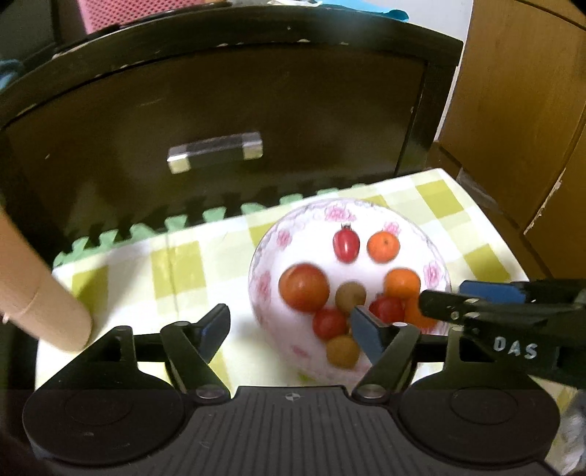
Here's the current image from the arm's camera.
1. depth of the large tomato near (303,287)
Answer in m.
0.210 m.
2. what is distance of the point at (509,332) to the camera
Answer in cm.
9.6 cm.
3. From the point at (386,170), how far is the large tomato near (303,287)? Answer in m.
0.217 m.
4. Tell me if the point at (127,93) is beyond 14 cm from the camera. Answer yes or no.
Yes.
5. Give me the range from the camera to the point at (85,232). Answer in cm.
27.1 cm.
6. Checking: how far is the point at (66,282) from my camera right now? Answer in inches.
9.4 in.
